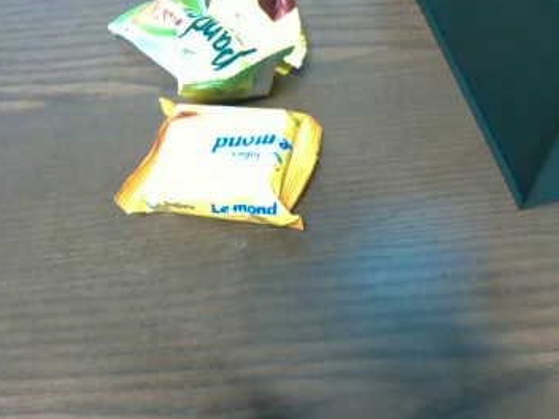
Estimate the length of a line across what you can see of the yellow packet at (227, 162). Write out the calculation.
Physical size ≈ 7.1 cm
Endpoints: (147, 155), (310, 171)
Apparent size = √((310 - 147)² + (171 - 155)²) = 164 px
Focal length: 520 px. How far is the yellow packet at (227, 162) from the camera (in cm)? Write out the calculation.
Distance = focal length × physical size / apparent size = 520 × 7.1 / 164 = 22.5 cm
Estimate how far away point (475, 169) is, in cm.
24.3
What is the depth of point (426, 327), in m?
0.20
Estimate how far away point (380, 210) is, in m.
0.23
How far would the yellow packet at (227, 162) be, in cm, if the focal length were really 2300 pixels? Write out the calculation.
Distance = focal length × physical size / apparent size = 2300 × 7.1 / 164 = 99.6 cm
